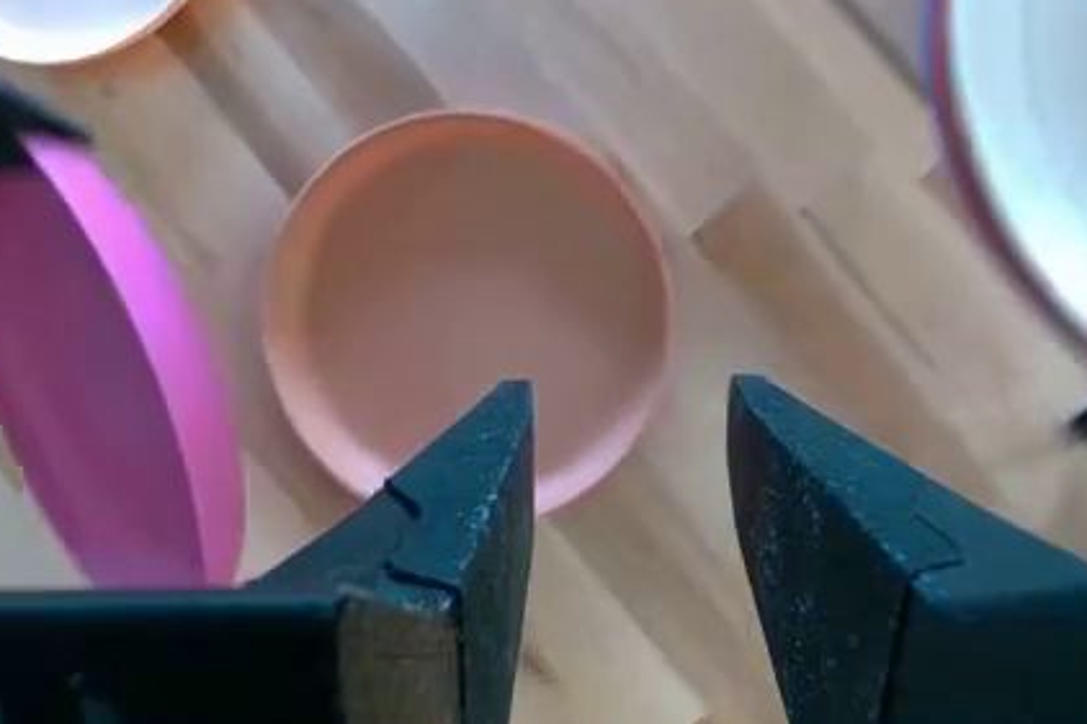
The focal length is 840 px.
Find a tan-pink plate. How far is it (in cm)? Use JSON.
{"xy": [462, 297], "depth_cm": 39.0}
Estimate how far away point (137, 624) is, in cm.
3.5
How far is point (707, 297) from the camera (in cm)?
37.5
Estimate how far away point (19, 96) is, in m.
0.233
